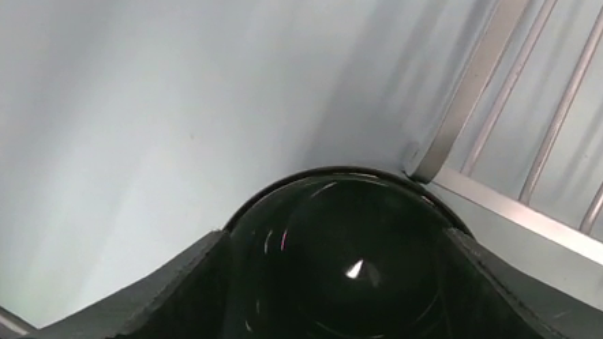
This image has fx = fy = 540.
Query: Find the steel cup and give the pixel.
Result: Not found.
Query: How big is the gap between the gripper tips and the dark cup at column 340, row 334? (in centimetres)
Result: 8.4 cm.
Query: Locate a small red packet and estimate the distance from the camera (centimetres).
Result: Not in view.
